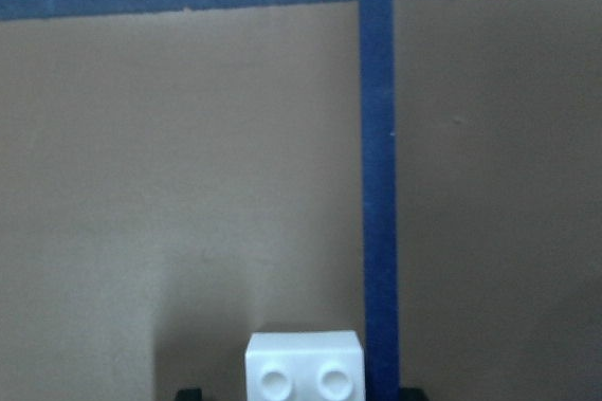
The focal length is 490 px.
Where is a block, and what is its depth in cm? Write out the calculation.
Position in the image: (307, 375)
Opposite edges: (247, 400), (364, 397)
Apparent size = sqrt((364 - 247)**2 + (400 - 397)**2) = 117 px
Real size ~ 3.5 cm
Distance = focal length * real size / apparent size = 490 * 3.5 / 117 = 14.7 cm
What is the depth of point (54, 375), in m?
0.170
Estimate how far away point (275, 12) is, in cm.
15.8
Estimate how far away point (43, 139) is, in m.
0.165
